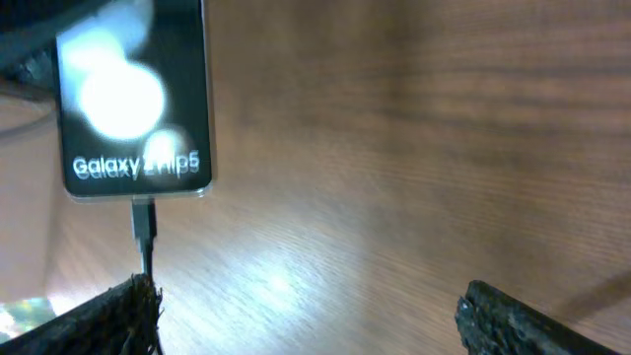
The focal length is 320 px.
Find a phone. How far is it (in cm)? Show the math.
Position in the image: (132, 78)
Edge pixels: (58, 102), (211, 93)
Size in pixels = √((211 − 58)² + (102 − 93)²) = 153 px
Physical size ≈ 6.8 cm
Distance from the camera = focal length × physical size ÷ size in pixels = 320 × 6.8 ÷ 153 = 14.2 cm
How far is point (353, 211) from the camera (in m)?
0.170
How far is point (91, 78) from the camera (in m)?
0.141
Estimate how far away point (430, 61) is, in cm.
14.7
